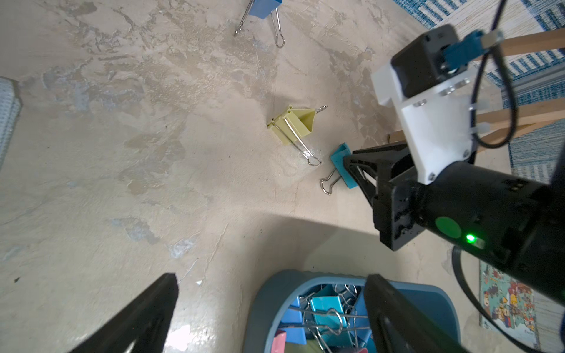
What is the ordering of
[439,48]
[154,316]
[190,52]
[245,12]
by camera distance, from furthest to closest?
[245,12] > [190,52] > [439,48] > [154,316]

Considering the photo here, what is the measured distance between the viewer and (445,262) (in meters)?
0.34

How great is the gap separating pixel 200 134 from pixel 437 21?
0.57 metres

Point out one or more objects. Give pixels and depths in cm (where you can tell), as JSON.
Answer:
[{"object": "blue binder clip", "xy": [262, 9]}, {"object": "yellow binder clip", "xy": [292, 125], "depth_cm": 20.8}]

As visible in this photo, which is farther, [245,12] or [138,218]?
[245,12]

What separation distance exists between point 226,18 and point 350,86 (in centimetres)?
18.9

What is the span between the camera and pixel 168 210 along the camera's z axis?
17.5 centimetres

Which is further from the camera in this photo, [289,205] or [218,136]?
[289,205]

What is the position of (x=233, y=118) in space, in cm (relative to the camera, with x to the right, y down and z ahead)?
(-4.3, -5.3, 21.2)

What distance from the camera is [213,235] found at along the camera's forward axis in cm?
18.8

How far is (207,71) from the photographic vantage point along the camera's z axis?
0.681 ft

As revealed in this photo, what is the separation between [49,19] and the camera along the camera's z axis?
0.16m

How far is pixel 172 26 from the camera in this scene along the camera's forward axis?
7.83 inches

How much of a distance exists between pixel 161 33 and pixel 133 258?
19.5cm

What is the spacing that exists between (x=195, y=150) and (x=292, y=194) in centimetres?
11.3

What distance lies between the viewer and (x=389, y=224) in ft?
0.51

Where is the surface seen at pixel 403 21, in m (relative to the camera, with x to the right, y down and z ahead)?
(0.257, -0.278, 0.390)

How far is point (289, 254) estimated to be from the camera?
0.711 feet
